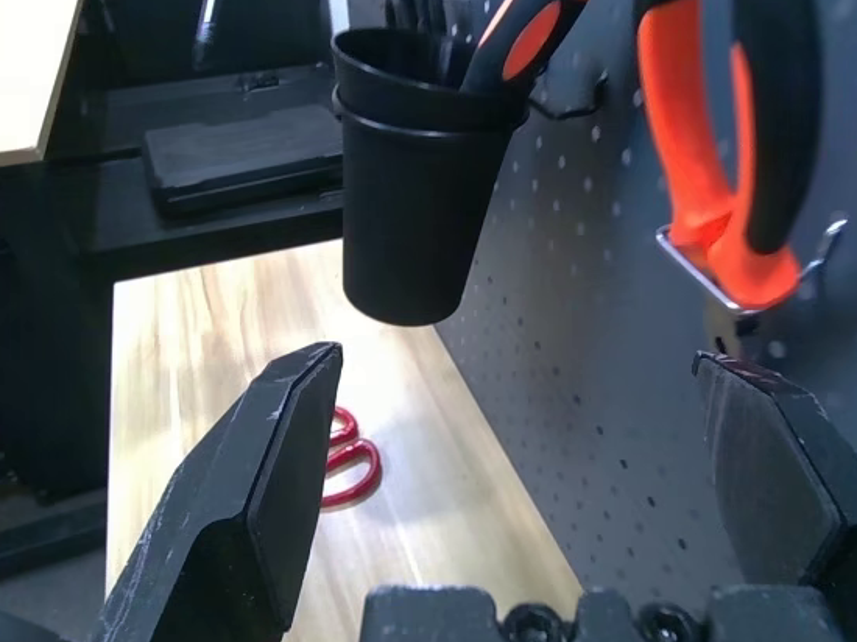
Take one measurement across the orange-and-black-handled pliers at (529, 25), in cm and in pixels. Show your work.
Actual size ≈ 2.4 cm
Edges: (501, 7), (558, 44)
Size in the image = √((558 - 501)² + (44 - 7)²) = 68 px
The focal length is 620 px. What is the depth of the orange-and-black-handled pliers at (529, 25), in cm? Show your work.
Distance from the camera = focal length × actual size / size in the image = 620 × 2.4 / 68 = 21.9 cm
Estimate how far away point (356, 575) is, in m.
0.414
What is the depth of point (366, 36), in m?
0.272
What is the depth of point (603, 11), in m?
0.251
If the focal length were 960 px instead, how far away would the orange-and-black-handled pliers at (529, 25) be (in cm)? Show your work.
Distance from the camera = focal length × actual size / size in the image = 960 × 2.4 / 68 = 33.9 cm
